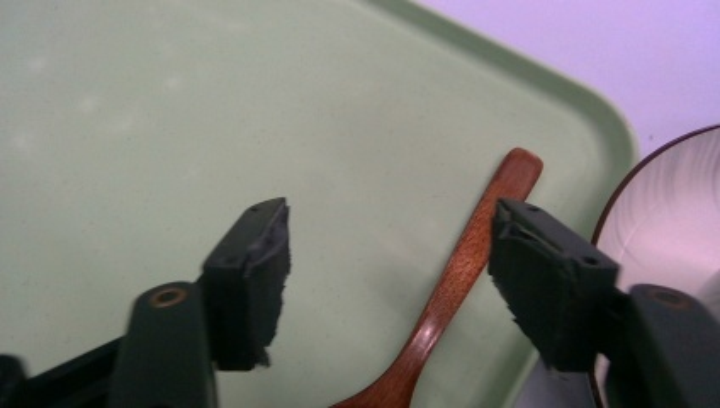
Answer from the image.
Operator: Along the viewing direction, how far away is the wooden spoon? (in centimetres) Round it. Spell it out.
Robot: Fourteen centimetres
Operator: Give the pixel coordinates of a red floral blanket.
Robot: Not in frame
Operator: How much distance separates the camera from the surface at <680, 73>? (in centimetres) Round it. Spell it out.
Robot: Nineteen centimetres
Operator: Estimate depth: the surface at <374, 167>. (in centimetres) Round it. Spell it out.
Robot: Sixteen centimetres
